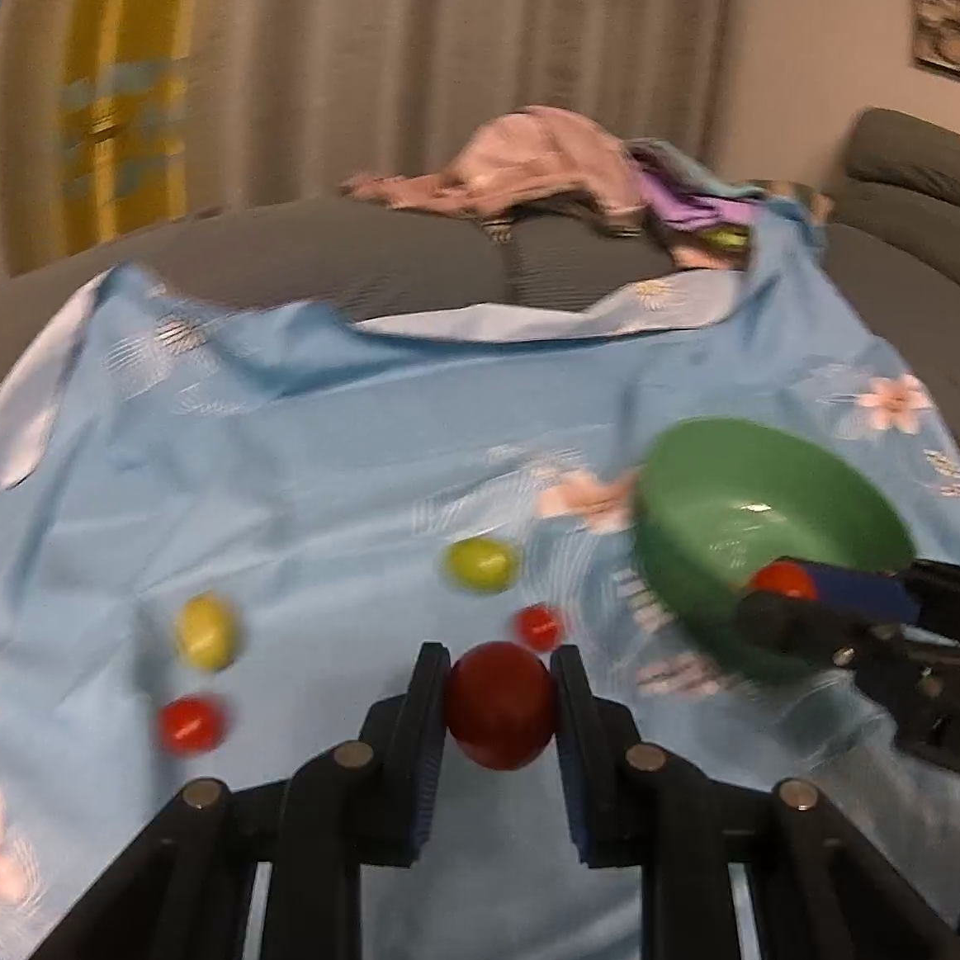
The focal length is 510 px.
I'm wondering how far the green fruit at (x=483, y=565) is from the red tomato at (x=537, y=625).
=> About 0.053 m.
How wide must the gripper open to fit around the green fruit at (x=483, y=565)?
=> Probably around 0.044 m.
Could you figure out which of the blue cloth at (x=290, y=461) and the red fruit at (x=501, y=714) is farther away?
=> That's the blue cloth.
